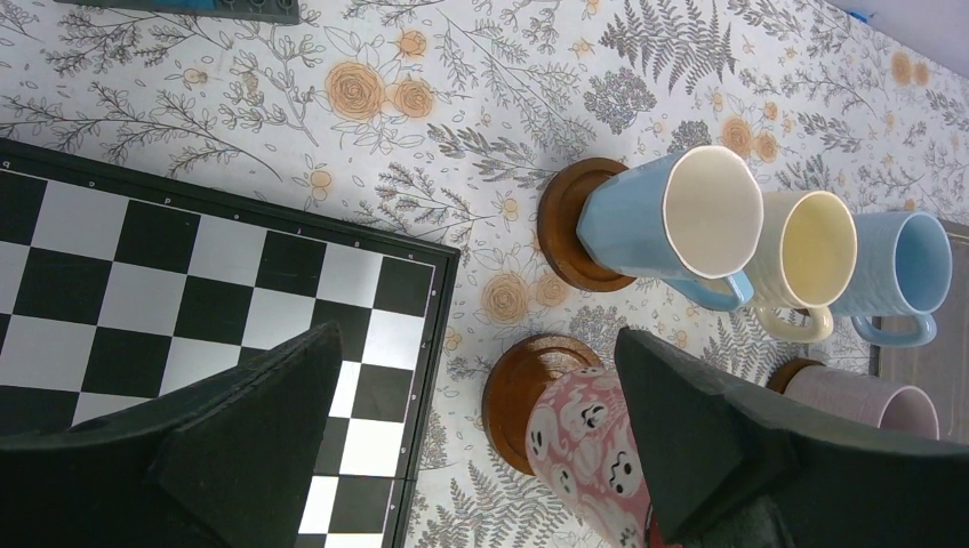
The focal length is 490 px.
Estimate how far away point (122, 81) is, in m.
0.282
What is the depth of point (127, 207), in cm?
26.5
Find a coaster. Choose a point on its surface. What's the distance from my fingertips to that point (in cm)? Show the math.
Where the fingertips would meet: pixel (479, 341), depth: about 14.9 cm
Coaster: pixel (543, 356), depth: about 37.4 cm
Forward = object depth - fingertip depth = 37.4 - 14.9 = 22.5 cm
Right of the fingertips: about 4.5 cm
Down from the fingertips: about 4.0 cm
Straight-line distance = sqrt(forward^2 + right^2 + down^2) = sqrt(22.5^2 + 4.5^2 + 4.0^2) = 23.3 cm
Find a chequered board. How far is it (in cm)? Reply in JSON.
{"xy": [155, 288], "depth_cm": 27.0}
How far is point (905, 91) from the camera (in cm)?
57.8
